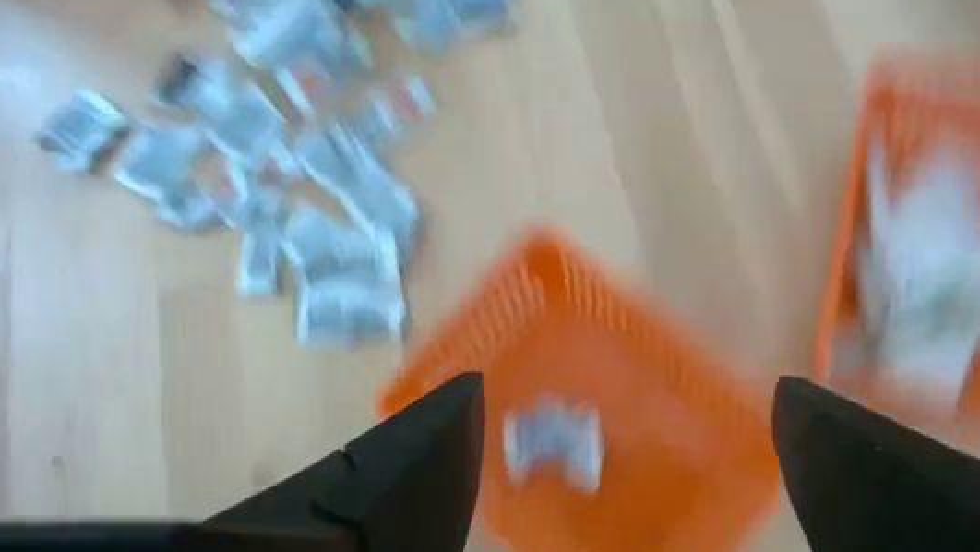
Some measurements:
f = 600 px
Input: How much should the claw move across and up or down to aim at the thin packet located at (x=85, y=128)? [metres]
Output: Left 0.319m and up 0.035m.
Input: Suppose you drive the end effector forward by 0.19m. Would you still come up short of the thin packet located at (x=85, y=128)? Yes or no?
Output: Yes.
